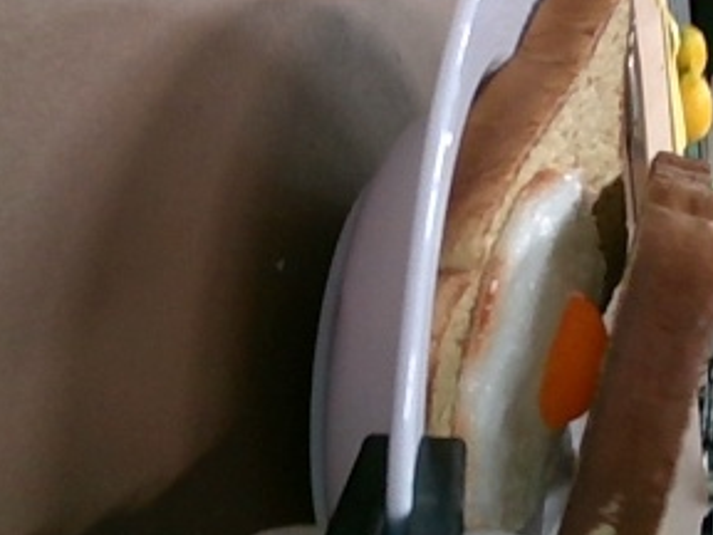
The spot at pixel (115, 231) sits 16 cm from the camera.
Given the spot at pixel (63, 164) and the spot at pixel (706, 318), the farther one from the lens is the spot at pixel (706, 318).
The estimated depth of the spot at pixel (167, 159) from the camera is 17 cm.
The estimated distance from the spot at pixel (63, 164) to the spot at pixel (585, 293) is 12 cm.
